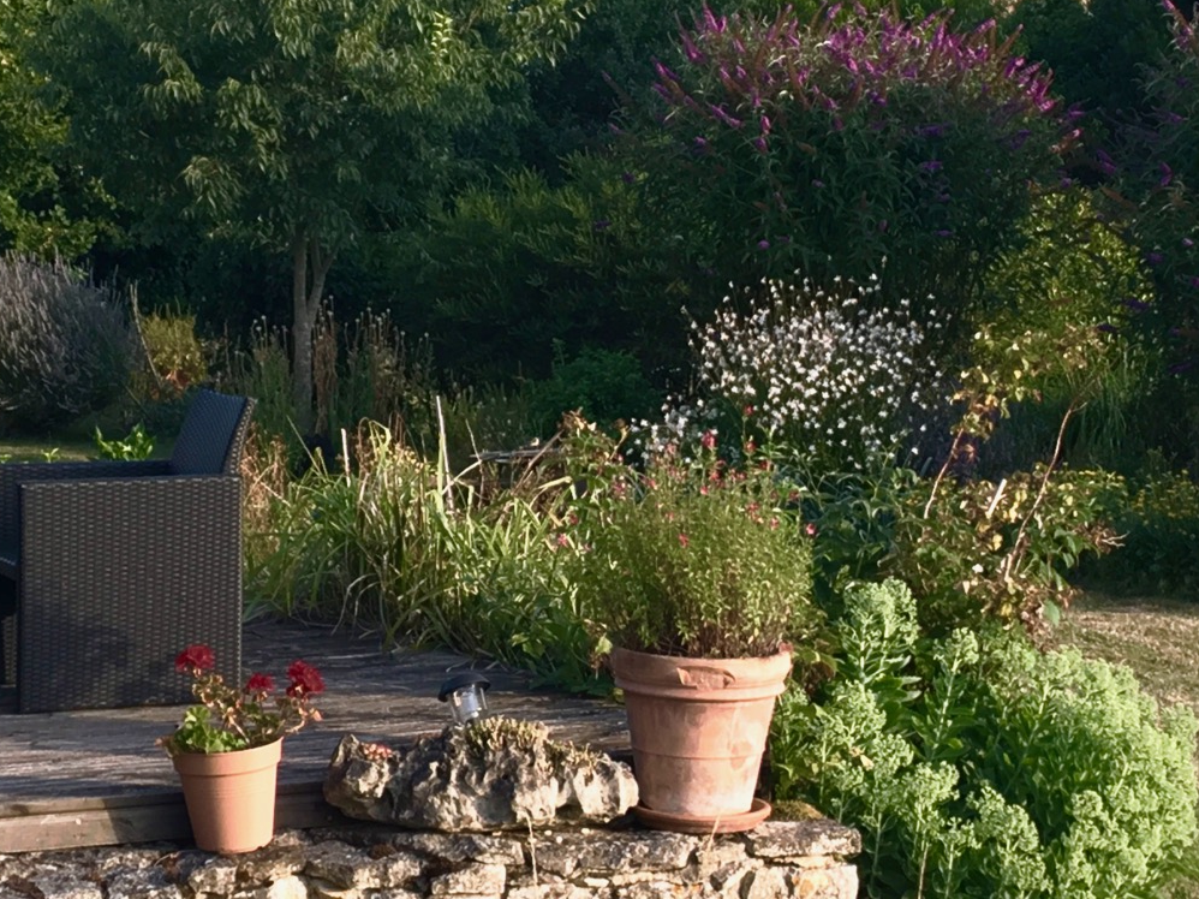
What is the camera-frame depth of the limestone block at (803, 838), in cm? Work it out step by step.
Edges: (745, 842), (861, 839)
Physical size parallel to the image plane: about 28.2 cm
Apparent size = sqrt((861 - 745)^2 + (842 - 839)^2) = 116 px
Focal length: about 1950 px
Depth = focal length * physical size / apparent size = 1950 * 28.2 / 116 = 474.1 cm
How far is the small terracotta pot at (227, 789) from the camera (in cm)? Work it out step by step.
Edges: (227, 752), (227, 854)
Physical size parallel to the image plane: about 22.3 cm
Apparent size = 854 - 752 = 102 px
Depth = focal length * physical size / apparent size = 1950 * 22.3 / 102 = 426.3 cm
